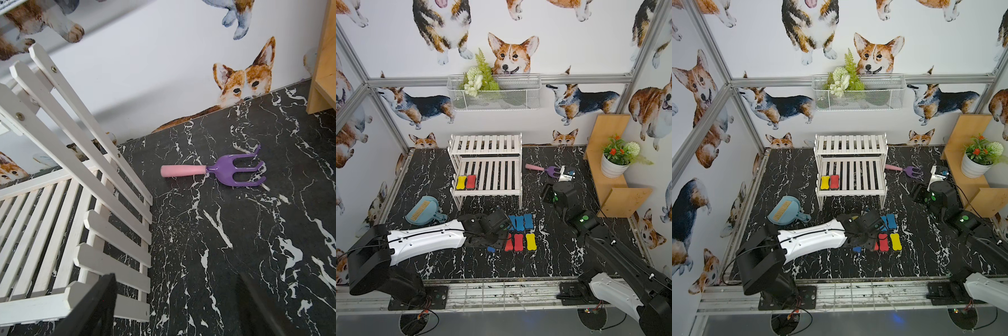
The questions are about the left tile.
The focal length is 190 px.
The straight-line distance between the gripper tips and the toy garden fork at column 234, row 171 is 31.0 centimeters.
